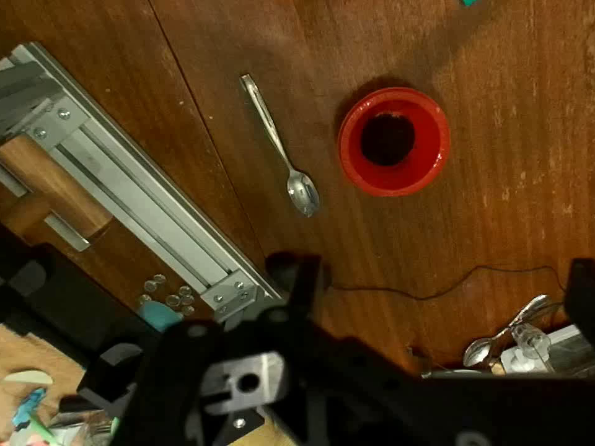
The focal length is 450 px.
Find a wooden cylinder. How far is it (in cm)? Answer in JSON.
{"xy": [21, 155], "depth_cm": 43.8}
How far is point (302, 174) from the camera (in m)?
0.651
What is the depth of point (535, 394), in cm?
9.1
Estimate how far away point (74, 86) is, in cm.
55.5
